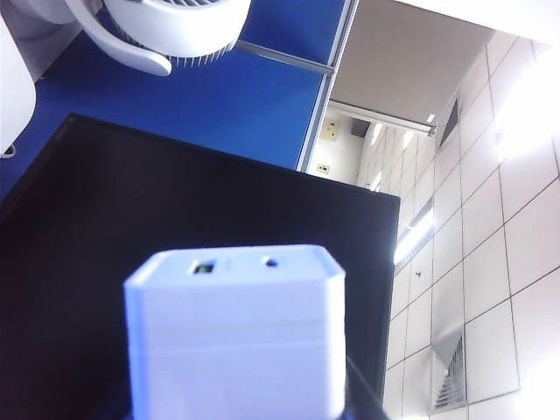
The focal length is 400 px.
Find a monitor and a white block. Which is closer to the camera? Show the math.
Monitor: pixel (176, 220), depth: about 36.5 cm
White block: pixel (234, 332), depth: about 8.6 cm
Compare the depths: 8.6 < 36.5
Closer to the camera: white block
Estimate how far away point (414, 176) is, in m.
4.935
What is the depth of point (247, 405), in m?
0.087
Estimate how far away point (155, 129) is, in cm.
58.7
